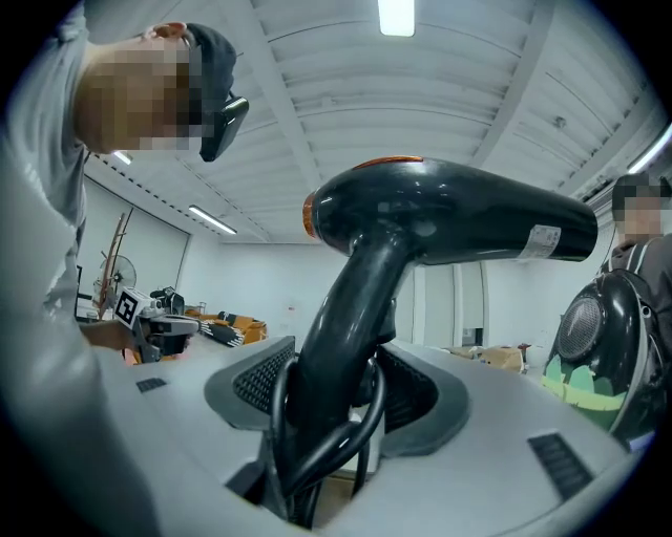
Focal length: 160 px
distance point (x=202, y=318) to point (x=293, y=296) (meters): 2.23
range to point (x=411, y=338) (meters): 2.87
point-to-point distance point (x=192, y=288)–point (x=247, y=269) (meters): 1.63
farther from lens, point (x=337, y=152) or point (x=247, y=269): point (x=247, y=269)
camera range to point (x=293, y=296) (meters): 3.39
